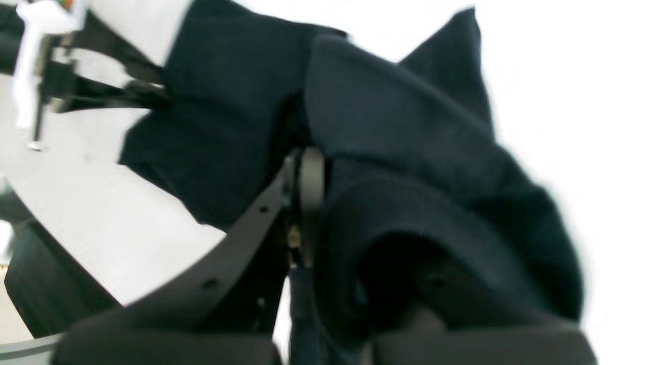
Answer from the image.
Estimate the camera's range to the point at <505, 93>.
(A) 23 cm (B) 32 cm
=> A
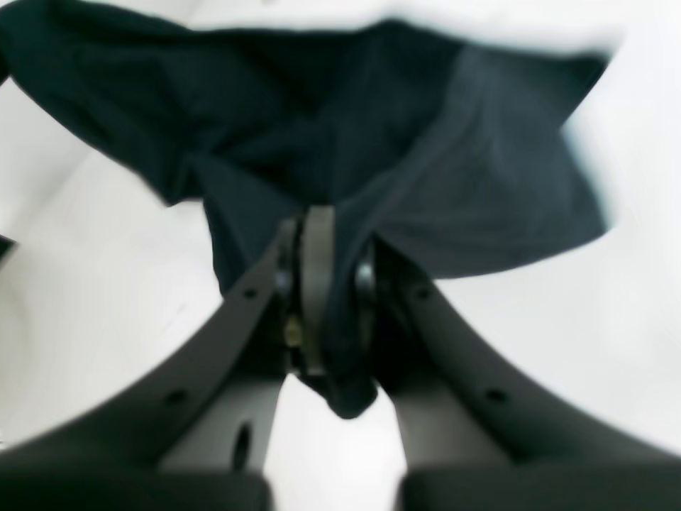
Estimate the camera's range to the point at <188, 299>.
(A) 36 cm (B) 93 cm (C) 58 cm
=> A
